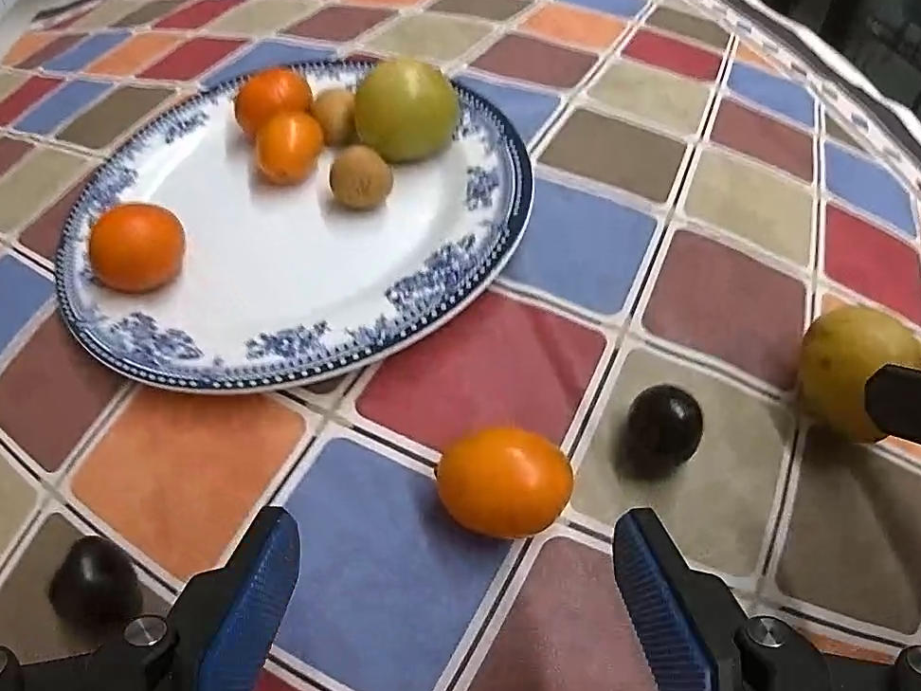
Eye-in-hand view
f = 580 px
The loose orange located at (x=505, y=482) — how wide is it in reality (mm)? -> Roughly 37 millimeters.
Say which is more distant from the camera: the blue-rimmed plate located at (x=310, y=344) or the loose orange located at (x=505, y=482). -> I think the blue-rimmed plate.
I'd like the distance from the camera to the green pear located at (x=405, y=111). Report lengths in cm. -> The depth is 23.2 centimeters.
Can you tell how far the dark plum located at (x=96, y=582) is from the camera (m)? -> It's roughly 0.135 meters from the lens.
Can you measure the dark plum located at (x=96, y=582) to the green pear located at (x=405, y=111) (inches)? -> Close to 8.4 inches.
